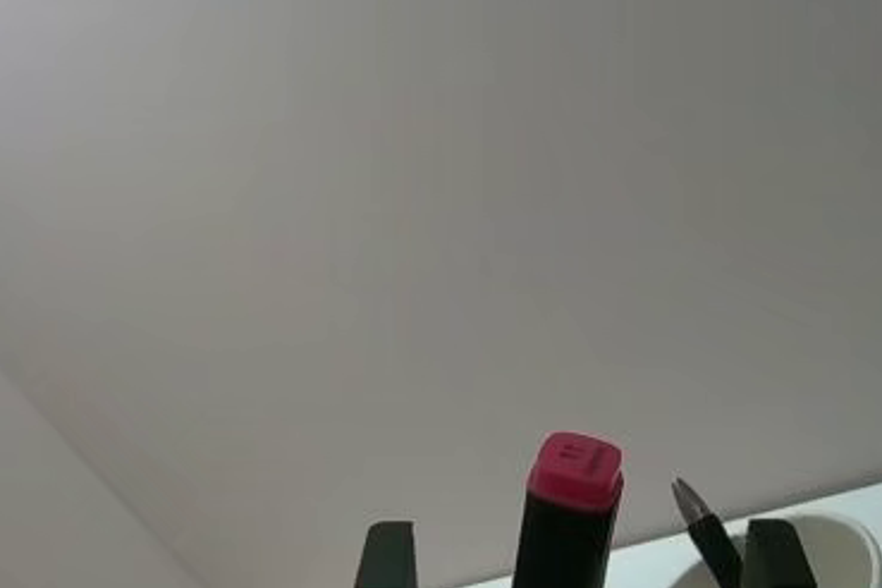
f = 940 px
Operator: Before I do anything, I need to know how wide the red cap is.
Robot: around 13 millimeters
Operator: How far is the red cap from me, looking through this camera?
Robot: around 145 millimeters
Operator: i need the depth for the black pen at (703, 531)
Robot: around 318 millimeters
